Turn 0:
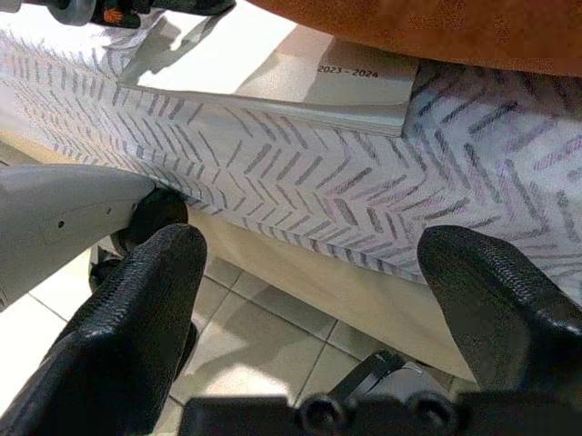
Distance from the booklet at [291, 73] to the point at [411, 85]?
about 0.075m
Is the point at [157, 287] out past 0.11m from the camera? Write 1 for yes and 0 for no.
0
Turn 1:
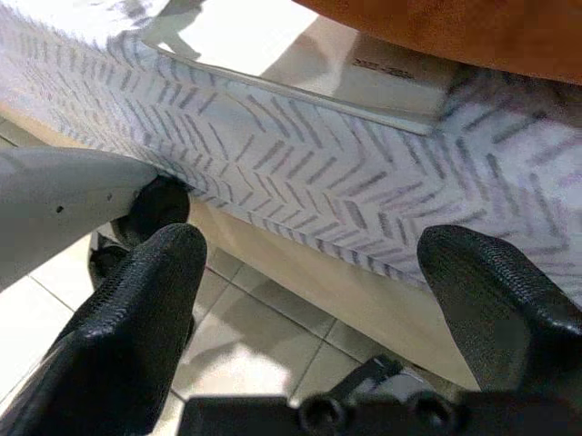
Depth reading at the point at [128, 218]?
about 0.361m
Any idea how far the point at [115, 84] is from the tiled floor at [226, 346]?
about 0.439m
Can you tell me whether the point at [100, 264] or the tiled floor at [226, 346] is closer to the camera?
the point at [100, 264]
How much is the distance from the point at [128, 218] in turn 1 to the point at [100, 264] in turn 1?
about 0.100m
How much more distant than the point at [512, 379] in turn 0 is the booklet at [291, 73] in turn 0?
about 0.168m
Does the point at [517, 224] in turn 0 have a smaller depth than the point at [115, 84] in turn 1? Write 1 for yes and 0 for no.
1
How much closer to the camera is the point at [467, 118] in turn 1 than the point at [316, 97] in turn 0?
0.031m
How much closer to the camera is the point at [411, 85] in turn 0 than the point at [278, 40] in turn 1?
0.032m
